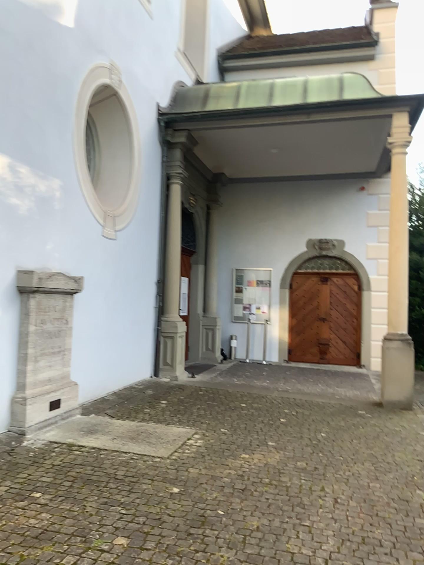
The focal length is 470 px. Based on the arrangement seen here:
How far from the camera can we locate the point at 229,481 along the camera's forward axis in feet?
11.9

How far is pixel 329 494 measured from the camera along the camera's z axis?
342 cm

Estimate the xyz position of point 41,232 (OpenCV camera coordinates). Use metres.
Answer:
(-1.79, -0.47, 4.97)

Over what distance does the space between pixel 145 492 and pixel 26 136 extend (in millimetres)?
3535

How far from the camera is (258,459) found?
4223mm

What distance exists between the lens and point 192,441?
463cm

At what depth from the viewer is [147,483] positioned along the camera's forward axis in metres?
3.52

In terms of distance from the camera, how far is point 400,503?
3.32 meters

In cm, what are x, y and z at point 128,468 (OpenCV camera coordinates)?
(-68, 157, 383)

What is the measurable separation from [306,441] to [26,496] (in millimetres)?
2798

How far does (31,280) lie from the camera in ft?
15.9

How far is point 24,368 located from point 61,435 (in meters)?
0.79

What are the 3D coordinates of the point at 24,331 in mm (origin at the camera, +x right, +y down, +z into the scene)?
(-1919, 562, 4816)

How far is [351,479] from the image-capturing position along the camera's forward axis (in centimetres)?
377

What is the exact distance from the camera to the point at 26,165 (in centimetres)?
473
